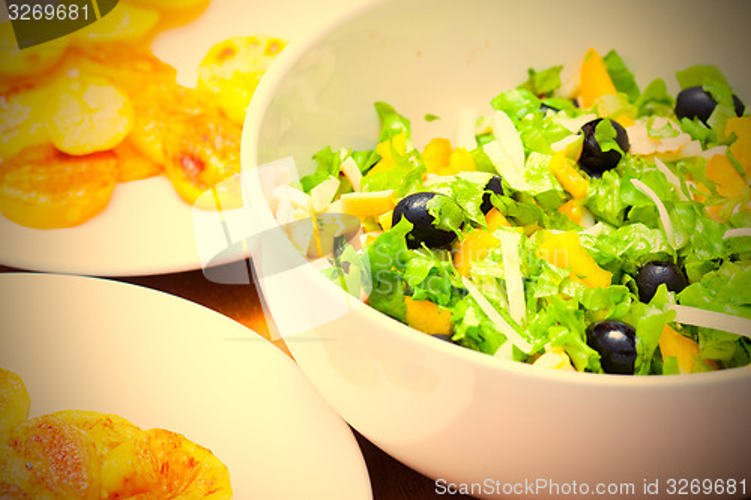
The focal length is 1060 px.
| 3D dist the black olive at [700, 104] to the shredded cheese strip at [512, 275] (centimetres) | 12.7 |
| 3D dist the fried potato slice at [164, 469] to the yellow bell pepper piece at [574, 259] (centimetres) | 14.7 |
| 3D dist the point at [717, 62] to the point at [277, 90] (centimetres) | 18.5 |
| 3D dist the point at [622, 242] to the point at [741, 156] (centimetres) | 6.7 |
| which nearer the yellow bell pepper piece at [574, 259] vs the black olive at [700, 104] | yellow bell pepper piece |
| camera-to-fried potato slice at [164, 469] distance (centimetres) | 32.3 |
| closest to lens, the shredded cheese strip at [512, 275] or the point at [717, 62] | shredded cheese strip at [512, 275] |
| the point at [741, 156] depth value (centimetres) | 38.8 |
